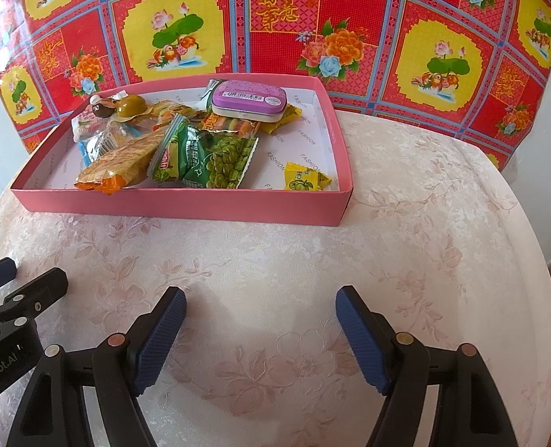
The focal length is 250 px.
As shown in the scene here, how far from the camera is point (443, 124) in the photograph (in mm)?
246

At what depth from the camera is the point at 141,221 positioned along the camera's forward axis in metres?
0.144

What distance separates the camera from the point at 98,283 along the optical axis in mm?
116

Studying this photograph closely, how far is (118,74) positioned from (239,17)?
157 millimetres

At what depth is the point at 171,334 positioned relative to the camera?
88mm

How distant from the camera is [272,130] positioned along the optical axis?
195 millimetres

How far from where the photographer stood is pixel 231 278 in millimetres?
127

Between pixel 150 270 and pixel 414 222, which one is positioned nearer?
pixel 150 270

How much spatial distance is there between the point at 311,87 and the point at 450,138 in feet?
0.613

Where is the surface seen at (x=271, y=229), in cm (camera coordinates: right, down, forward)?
(-0.2, 0.4, 14.6)

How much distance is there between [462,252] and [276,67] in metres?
0.240

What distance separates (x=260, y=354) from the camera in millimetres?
104

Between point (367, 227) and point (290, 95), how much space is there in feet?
0.559

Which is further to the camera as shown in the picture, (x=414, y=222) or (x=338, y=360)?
(x=414, y=222)

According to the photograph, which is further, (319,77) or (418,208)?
(319,77)

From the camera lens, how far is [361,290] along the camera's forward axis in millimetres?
126

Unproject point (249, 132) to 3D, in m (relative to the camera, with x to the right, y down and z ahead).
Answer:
(-0.019, -0.067, 0.170)

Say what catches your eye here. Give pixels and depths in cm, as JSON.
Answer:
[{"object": "round counter", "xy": [401, 245], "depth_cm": 14.5}, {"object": "green pea packet", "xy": [210, 157], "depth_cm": 13.7}, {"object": "yellow candy", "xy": [303, 177], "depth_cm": 14.5}, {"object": "shallow pink tray", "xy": [182, 203], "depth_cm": 13.1}, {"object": "purple tin", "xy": [248, 98], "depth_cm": 16.7}]
